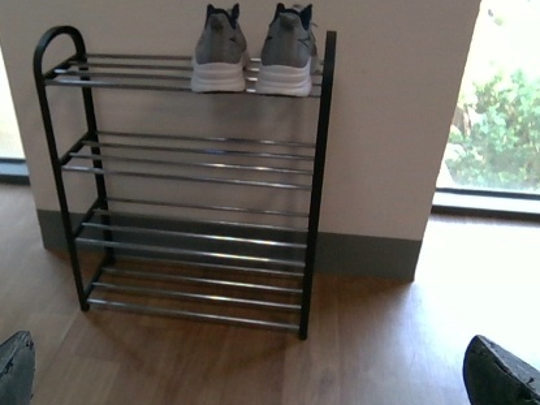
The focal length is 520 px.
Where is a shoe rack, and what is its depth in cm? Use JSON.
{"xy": [223, 272], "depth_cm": 123.0}
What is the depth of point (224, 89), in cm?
78.7
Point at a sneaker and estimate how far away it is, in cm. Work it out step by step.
Position in the image: (220, 60)
Edges: (219, 9), (219, 90)
Span in the image = 90 − 9 = 81 px
True span ≈ 12.0 cm
Depth = focal length × true span ÷ span in the image = 520 × 12.0 ÷ 81 = 77.0 cm
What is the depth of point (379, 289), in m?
1.150
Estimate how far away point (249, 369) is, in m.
0.965
